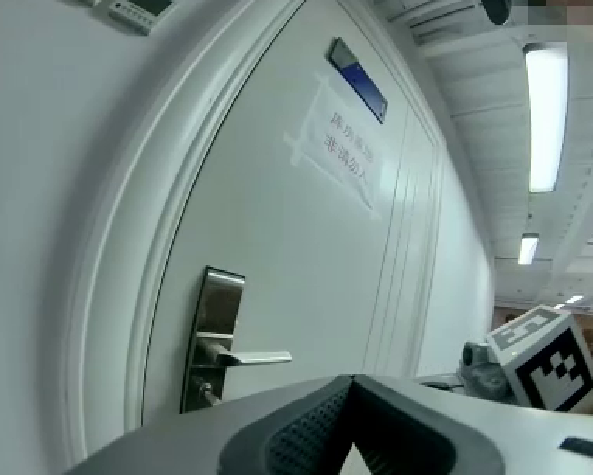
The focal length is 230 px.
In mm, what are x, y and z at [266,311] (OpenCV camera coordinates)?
(-61, 139, 441)

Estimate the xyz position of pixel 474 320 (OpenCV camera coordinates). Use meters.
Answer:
(1.868, 0.875, 1.931)

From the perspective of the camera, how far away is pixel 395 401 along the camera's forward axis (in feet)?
0.22

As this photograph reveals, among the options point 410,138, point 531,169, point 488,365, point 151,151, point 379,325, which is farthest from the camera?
point 531,169

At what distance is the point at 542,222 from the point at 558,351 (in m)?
3.28

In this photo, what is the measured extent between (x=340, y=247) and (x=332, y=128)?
30.4 centimetres

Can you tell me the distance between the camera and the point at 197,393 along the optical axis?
333mm

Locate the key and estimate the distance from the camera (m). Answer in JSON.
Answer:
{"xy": [210, 393], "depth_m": 0.344}

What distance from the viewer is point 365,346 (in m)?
0.64

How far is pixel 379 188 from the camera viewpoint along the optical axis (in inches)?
27.54

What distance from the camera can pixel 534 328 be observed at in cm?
10.2

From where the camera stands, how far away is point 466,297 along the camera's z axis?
1594 mm

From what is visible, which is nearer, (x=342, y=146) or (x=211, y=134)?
(x=211, y=134)

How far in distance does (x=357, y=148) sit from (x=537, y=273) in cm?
446.7

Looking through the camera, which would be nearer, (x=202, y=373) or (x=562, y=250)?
(x=202, y=373)

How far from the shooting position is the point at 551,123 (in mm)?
719

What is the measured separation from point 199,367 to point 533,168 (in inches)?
75.52

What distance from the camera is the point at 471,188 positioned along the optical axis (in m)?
1.71
